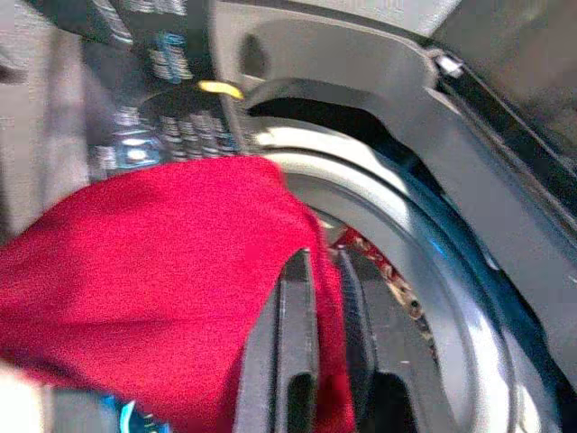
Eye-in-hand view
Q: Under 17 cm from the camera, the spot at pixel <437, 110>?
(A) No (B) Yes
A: A
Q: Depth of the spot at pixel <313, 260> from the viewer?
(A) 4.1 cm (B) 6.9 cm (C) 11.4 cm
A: C
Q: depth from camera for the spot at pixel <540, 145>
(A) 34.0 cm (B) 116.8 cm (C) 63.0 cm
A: A
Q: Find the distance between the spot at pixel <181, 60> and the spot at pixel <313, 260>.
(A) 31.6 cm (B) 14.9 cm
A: B
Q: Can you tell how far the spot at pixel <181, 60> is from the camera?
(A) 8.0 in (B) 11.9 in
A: A
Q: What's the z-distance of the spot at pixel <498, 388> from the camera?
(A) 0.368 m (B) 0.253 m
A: A
